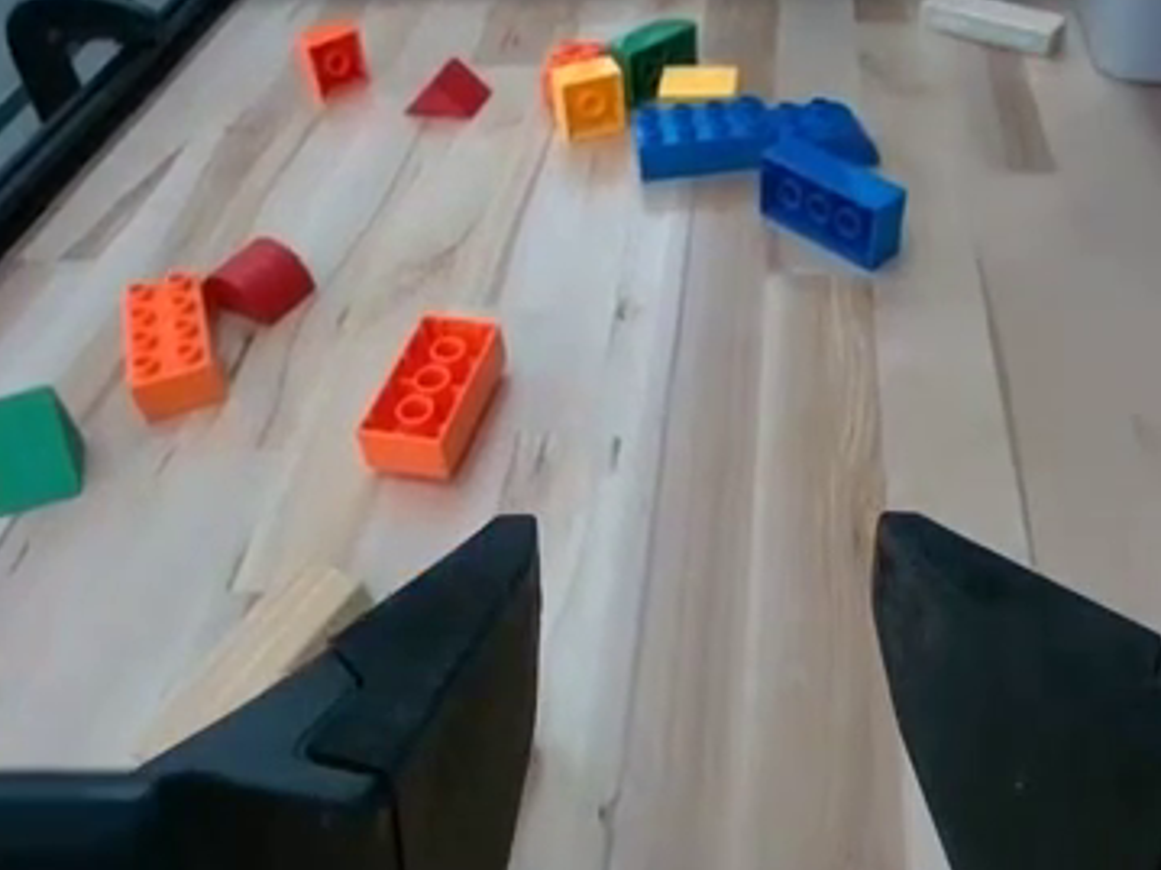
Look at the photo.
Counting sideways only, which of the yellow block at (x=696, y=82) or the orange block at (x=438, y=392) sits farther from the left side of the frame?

the yellow block

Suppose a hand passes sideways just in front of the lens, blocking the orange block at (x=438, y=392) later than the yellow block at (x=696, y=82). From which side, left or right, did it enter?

right

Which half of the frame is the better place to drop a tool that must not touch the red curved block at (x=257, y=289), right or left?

right

